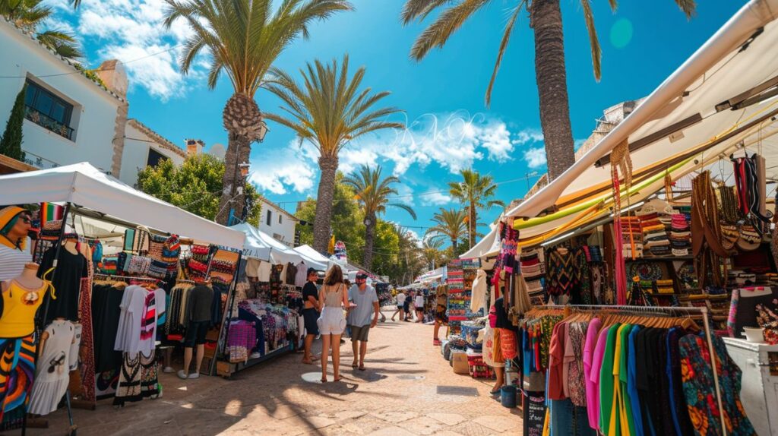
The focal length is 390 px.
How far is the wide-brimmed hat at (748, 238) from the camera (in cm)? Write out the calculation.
Endpoints: (748, 225), (748, 250)
Real span ≈ 26.3 cm
Span in the image = 250 - 225 = 25 px
Depth = focal length · real span / span in the image = 390 · 26.3 / 25 = 410.3 cm
